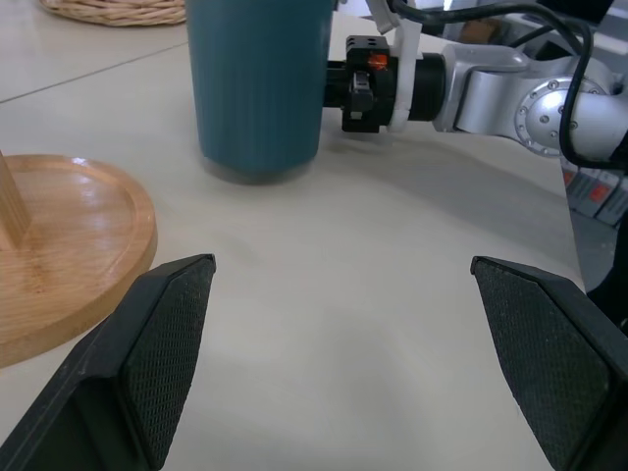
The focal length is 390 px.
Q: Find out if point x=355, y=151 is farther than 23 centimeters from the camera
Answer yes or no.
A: Yes.
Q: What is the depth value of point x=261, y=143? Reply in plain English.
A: 22.7 centimeters, roughly.
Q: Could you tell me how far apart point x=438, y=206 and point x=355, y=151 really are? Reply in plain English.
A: approx 7.8 centimeters
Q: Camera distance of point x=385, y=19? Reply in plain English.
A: Roughly 23.7 centimeters from the viewpoint.
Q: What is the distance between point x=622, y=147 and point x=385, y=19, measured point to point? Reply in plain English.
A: Best guess: 16.6 centimeters.
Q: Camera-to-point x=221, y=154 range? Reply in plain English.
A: 23.3 centimeters, roughly.
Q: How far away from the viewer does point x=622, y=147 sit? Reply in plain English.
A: Approximately 23.5 centimeters.
